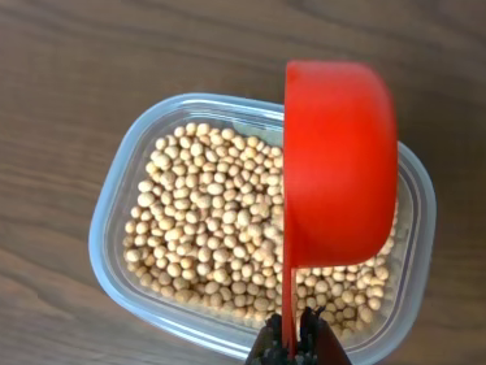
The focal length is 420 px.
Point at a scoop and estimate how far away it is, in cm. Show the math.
Pixel: (341, 125)
Opposite edges: (285, 208), (393, 209)
Apparent size = sqrt((393 - 285)^2 + (209 - 208)^2) = 108 px
Physical size ≈ 2.7 cm
Distance from the camera = focal length * physical size / apparent size = 420 * 2.7 / 108 = 10.5 cm
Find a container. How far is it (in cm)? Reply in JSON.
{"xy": [207, 329], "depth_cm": 18.9}
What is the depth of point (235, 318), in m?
0.218
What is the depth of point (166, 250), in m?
0.219
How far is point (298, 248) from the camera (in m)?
0.105
